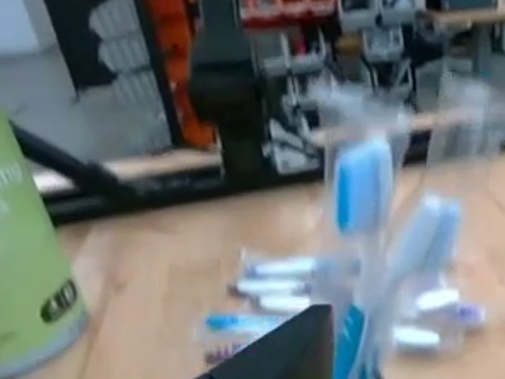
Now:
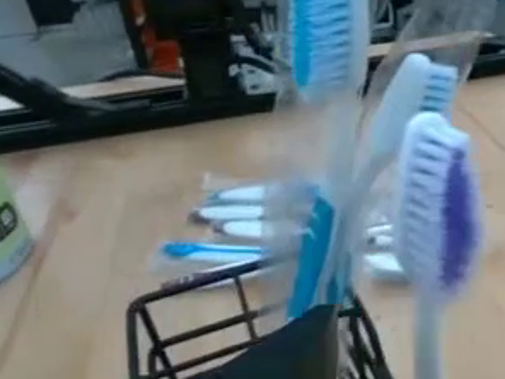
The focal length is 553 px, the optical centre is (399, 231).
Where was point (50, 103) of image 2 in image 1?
[105, 185]
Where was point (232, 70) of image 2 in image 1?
[265, 150]
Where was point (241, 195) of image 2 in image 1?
[274, 269]
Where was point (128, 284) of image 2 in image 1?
[174, 354]
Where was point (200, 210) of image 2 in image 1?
[237, 284]
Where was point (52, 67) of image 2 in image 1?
[90, 129]
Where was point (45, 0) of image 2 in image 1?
[85, 69]
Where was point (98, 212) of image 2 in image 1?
[145, 285]
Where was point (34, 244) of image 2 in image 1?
[89, 316]
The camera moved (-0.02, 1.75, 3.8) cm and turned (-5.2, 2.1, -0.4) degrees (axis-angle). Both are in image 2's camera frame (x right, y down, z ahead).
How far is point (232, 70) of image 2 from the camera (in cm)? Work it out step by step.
Match in image 1: (265, 150)
Lens distortion: small
Corrected for the turn = (265, 150) rotated by (5.2, -2.1, 0.4) degrees = (241, 96)
Shift in y = 96 − 70 = 26 px
Pixels from centre = 96 − 231 = -135 px
Depth = (focal length × move down − pixels from centre × move ahead) / shift = (553 × 1.75 − (-135) × 3.8) / 26 = (967.75 − (-513)) / 26 = 1480.75 / 26 = 57.0 cm
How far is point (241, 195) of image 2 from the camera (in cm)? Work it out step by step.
Match in image 1: (274, 269)
Lens distortion: small
Corrected for the turn = (274, 269) rotated by (5.2, -2.1, 0.4) degrees = (253, 218)
Shift in y = 218 − 195 = 23 px
Pixels from centre = 218 − 231 = -13 px
Depth = (focal length × move down − pixels from centre × move ahead) / shift = (553 × 1.75 − (-13) × 3.8) / 23 = (967.75 − (-49.4)) / 23 = 1017.15 / 23 = 44.2 cm
